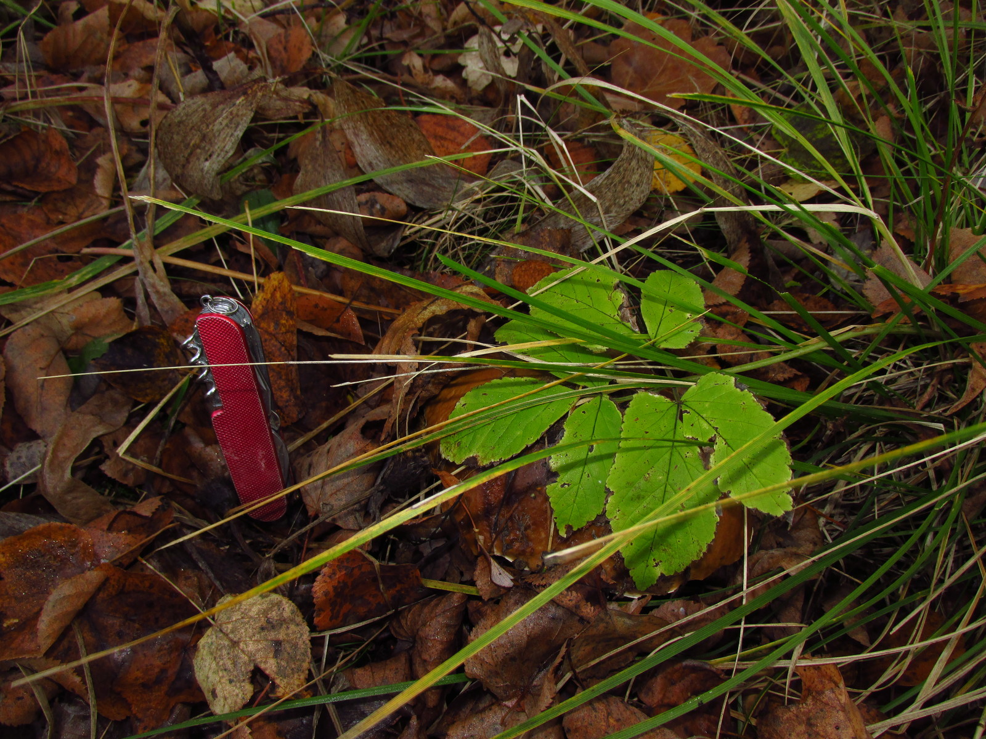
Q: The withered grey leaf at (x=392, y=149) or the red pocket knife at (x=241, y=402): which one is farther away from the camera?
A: The withered grey leaf
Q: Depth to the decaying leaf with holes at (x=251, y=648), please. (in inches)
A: 9.8 inches
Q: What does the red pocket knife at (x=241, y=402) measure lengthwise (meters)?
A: 0.089 meters
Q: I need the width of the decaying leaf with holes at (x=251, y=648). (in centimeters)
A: 4.5 centimeters
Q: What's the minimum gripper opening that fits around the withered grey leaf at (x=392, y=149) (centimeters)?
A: 3.3 centimeters
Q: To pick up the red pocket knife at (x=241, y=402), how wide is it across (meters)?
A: 0.023 meters
